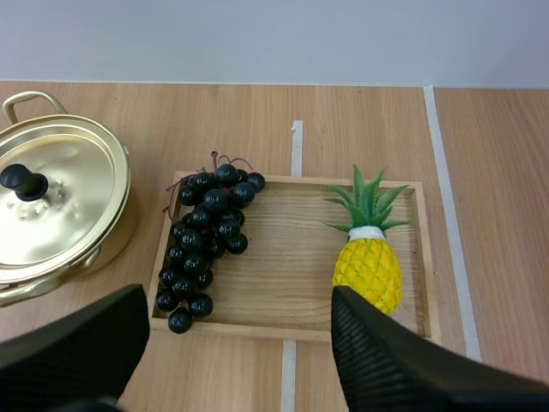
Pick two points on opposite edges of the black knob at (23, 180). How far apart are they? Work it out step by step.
Physical size ≈ 2.5 cm
Opposite edges: (16, 195), (29, 170)
Size in pixels = √((29 − 16)² + (195 − 170)²) = 28 px
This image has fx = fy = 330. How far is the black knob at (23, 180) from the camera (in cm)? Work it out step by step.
Depth = focal length × physical size ÷ size in pixels = 330 × 2.5 ÷ 28 = 29.5 cm
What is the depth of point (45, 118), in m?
0.329
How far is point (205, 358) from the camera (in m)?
0.303
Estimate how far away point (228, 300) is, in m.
0.315
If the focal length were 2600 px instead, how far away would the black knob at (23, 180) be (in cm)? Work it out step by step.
Depth = focal length × physical size ÷ size in pixels = 2600 × 2.5 ÷ 28 = 232.1 cm
